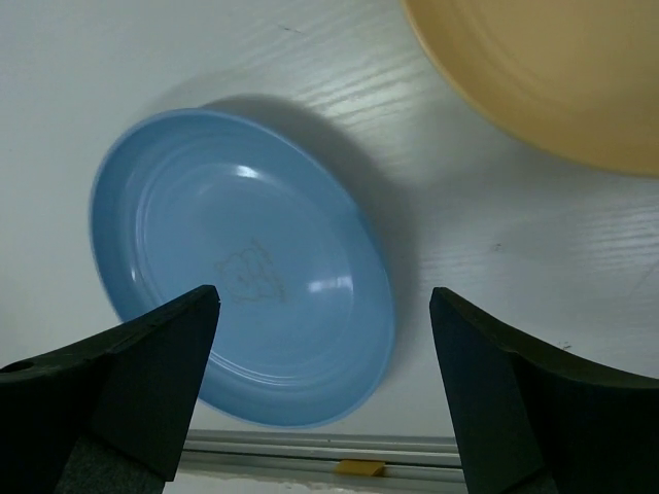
depth of the spot at 116,39 ... 0.22 m
the spot at 393,361 depth ... 0.24 m
the spot at 552,45 distance from viewpoint ... 0.15 m
larger camera distance the spot at 428,129 or the spot at 421,317 ... the spot at 421,317
estimated depth of the spot at 1,294 ... 0.37 m
the spot at 445,22 camera range ... 0.15 m
